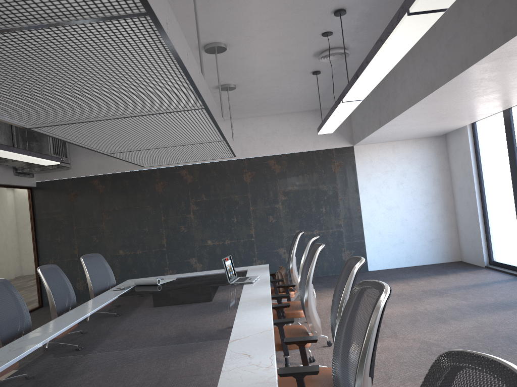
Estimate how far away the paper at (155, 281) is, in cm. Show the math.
Opposite edges: (133, 281), (176, 279)
Real size ≈ 52.2 cm
Size in pixels = √((176 − 133)² + (281 − 279)²) = 43 px
Focal length ≈ 450 px
Depth = focal length × real size / size in pixels = 450 × 52.2 / 43 = 546.3 cm
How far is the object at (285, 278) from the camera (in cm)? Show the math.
Opposite edges: (282, 265), (281, 291)
Real size ≈ 31.6 cm
Size in pixels = √((282 − 281)² + (291 − 265)²) = 26 px
Depth = focal length × real size / size in pixels = 450 × 31.6 / 26 = 546.9 cm
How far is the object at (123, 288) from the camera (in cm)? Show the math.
Opposite edges: (113, 289), (131, 287)
Real size ≈ 20.9 cm
Size in pixels = √((131 − 113)² + (289 − 287)²) = 18 px
Depth = focal length × real size / size in pixels = 450 × 20.9 / 18 = 522.5 cm
